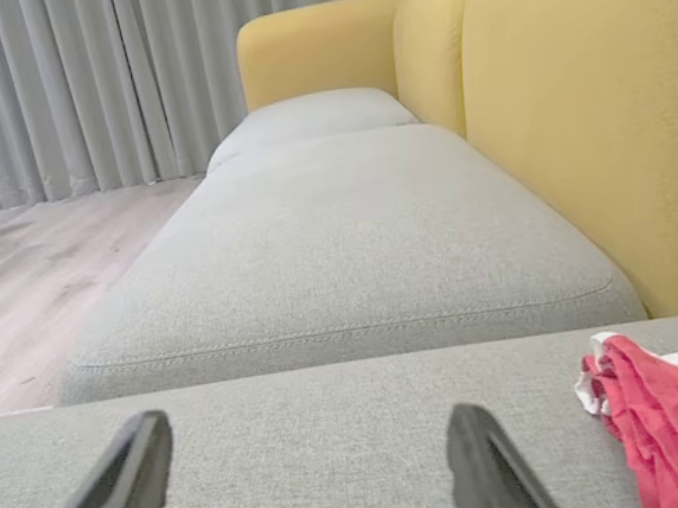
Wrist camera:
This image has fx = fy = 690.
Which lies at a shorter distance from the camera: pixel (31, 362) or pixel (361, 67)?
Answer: pixel (31, 362)
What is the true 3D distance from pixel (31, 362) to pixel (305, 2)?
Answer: approximately 2.50 metres
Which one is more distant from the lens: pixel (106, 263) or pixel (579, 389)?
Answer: pixel (106, 263)
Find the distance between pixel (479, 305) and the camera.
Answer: approximately 0.61 metres
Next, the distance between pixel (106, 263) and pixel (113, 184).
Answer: approximately 1.54 metres
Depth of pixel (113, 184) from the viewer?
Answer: approximately 3.70 metres
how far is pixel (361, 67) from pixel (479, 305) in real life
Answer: approximately 2.26 metres
